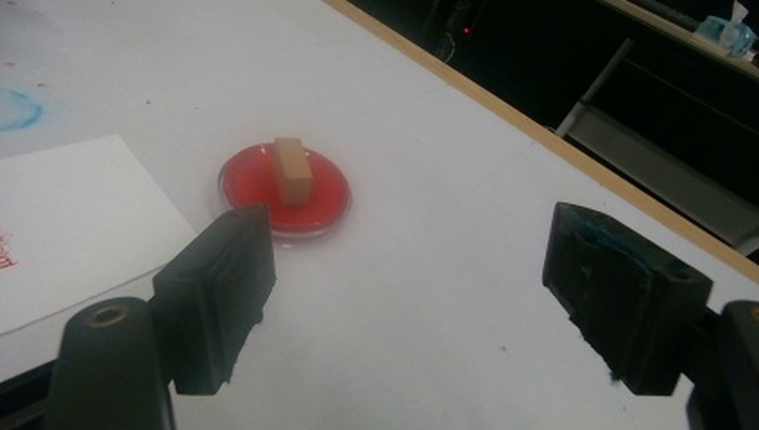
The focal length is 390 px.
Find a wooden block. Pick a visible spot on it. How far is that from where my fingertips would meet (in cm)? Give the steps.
Where the fingertips would meet: at (409, 244), depth ≈ 11.2 cm
Wooden block: at (290, 160), depth ≈ 21.4 cm
Ahead = object depth - fingertip depth = 21.4 - 11.2 = 10.2 cm
Right of the fingertips ≈ -5.7 cm
Down from the fingertips ≈ -3.9 cm
Total distance = √(ahead² + right² + down²) = √(10.2² + (-5.7)² + (-3.9)²) = 12.3 cm
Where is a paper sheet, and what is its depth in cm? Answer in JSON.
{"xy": [93, 226], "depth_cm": 19.2}
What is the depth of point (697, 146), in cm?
136.0
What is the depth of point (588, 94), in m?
1.498
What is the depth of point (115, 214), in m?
0.201
